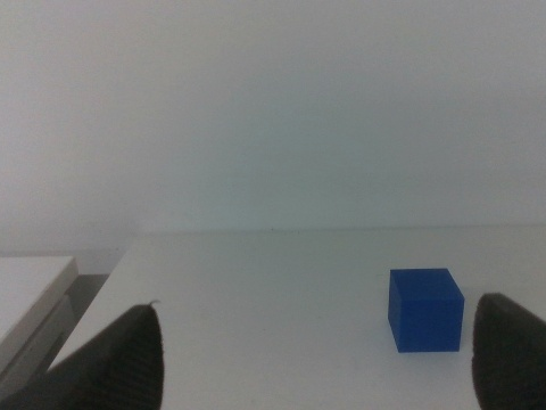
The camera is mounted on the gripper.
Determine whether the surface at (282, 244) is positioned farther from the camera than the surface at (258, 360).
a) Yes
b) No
a)
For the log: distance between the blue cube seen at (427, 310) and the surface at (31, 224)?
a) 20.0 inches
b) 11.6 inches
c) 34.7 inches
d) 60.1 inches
a)
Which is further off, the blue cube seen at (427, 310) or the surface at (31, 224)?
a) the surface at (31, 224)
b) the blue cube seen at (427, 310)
a)
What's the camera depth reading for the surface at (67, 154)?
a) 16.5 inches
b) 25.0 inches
b)
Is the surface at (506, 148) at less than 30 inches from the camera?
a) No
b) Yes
b)
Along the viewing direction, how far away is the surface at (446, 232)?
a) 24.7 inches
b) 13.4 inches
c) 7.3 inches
a)
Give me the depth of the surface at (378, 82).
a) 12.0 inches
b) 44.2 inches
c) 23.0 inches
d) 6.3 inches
c)
